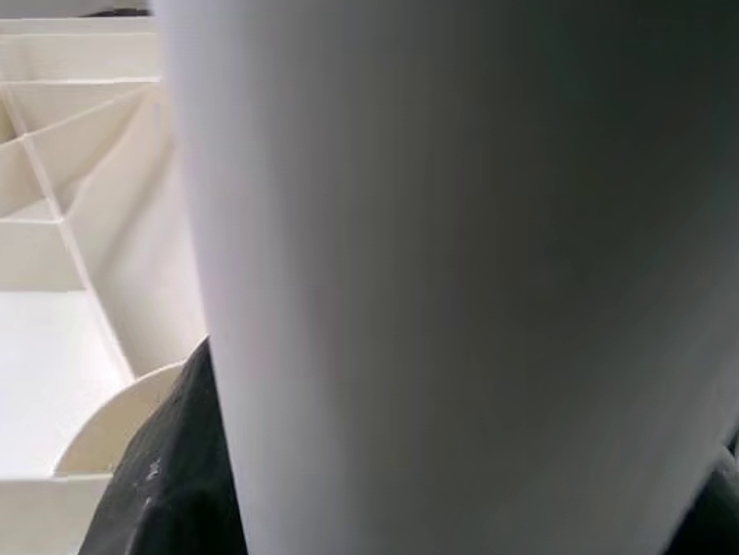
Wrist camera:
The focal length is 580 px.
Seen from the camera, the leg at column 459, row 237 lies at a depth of 4.5cm.
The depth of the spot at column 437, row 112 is 4.2cm.
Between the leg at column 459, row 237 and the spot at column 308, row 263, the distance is 1.3cm.
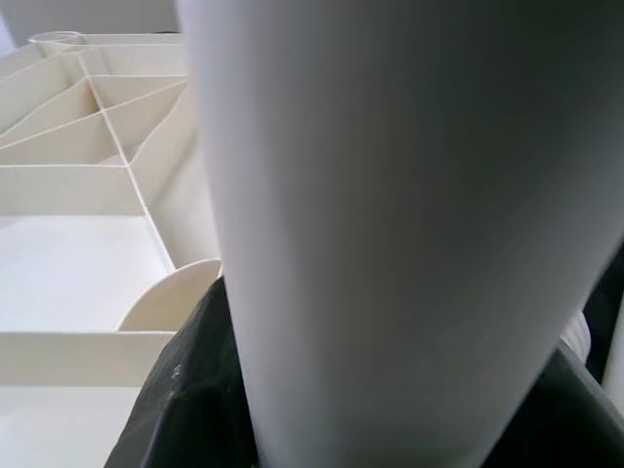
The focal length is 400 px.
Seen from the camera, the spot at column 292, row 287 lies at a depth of 5.5cm.
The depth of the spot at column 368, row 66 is 4.1cm.
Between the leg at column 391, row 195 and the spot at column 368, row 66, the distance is 1.4cm.
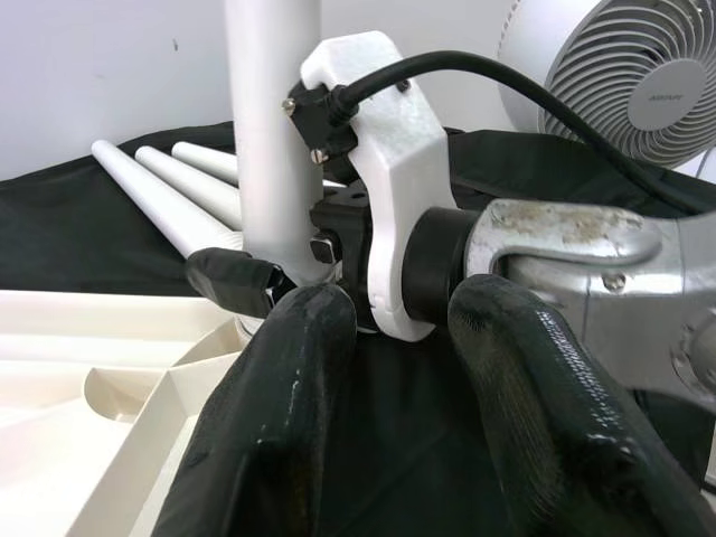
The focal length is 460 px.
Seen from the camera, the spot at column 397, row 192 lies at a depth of 15.6cm.
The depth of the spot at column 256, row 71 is 17.2cm.
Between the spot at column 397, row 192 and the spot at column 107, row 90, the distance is 53.5cm.
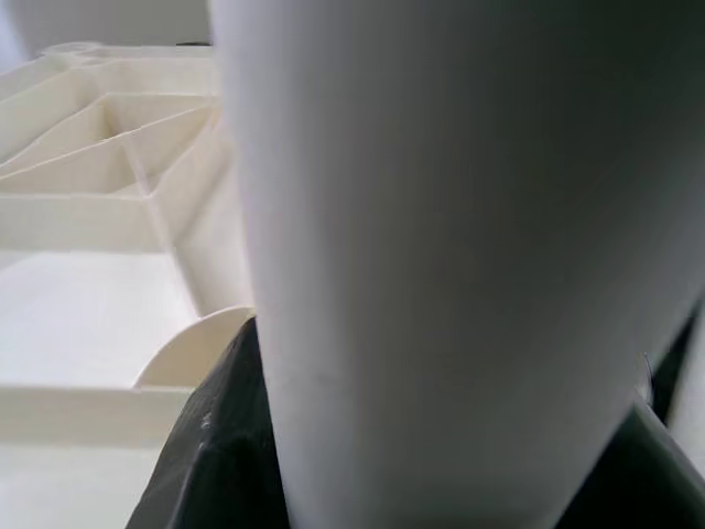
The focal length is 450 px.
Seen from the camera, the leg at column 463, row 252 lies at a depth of 4.9cm.
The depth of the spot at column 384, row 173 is 4.8cm.
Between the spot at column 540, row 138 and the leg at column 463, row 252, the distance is 1.4cm.
